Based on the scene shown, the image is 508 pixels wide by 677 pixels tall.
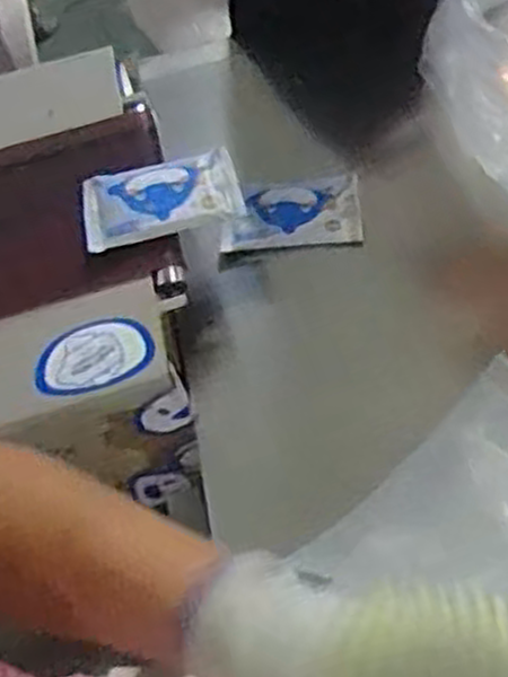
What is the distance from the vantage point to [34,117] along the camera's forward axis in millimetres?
900

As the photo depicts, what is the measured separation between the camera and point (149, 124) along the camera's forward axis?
0.889m

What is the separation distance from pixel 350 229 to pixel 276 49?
25.9 centimetres

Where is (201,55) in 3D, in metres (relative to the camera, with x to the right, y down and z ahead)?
(-0.064, -0.333, 1.009)

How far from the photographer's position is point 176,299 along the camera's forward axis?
794 mm

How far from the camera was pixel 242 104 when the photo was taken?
39.49 inches

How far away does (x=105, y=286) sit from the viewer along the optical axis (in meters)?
0.805

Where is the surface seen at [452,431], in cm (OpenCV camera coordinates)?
(16.0, 7.3, 71.5)

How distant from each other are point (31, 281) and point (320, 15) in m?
0.424

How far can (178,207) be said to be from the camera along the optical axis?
802 mm

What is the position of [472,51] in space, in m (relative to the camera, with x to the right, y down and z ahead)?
(0.228, -0.300, 0.868)

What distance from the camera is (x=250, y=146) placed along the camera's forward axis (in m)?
1.001

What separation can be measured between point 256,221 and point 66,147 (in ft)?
0.665

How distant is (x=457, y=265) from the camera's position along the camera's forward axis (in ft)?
4.084

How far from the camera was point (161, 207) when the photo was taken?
0.803 metres

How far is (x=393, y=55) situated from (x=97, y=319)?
1.533ft

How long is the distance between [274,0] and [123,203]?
307 mm
